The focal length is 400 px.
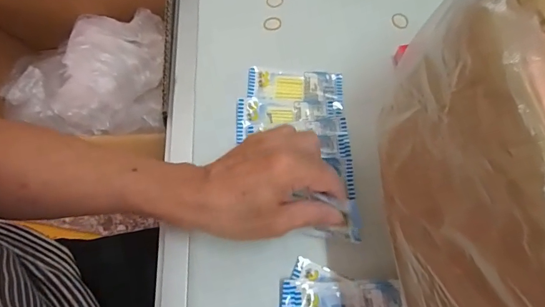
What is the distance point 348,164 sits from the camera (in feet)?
1.34

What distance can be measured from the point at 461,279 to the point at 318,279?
0.17m

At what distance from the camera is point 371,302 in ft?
1.20

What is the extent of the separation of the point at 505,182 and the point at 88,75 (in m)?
0.59

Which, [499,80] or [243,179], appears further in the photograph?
[243,179]

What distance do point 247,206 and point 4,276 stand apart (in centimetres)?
18.0

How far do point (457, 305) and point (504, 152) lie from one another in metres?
0.09

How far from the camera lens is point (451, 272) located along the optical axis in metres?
0.23

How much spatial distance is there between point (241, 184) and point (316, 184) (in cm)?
6.0

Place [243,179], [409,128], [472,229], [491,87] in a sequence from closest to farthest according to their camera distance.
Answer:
[491,87] → [472,229] → [409,128] → [243,179]

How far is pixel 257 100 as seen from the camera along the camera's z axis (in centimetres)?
43.8

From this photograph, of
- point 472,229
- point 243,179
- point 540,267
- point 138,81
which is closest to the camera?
point 540,267

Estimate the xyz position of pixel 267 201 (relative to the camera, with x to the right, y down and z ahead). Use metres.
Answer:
(-0.005, 0.036, 0.309)

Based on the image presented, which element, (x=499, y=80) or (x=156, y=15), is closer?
(x=499, y=80)

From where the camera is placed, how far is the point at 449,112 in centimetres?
21.3

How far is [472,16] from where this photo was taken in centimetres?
20.4

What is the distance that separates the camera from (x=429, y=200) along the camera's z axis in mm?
243

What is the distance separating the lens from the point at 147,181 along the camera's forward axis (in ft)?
1.04

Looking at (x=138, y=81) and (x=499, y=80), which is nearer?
(x=499, y=80)

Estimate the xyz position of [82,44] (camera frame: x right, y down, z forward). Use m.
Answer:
(-0.308, -0.176, 0.617)

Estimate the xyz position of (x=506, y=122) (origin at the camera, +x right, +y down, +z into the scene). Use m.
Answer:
(0.102, -0.014, 0.184)

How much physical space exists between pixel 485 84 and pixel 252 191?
173 millimetres

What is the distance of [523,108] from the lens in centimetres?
18.0
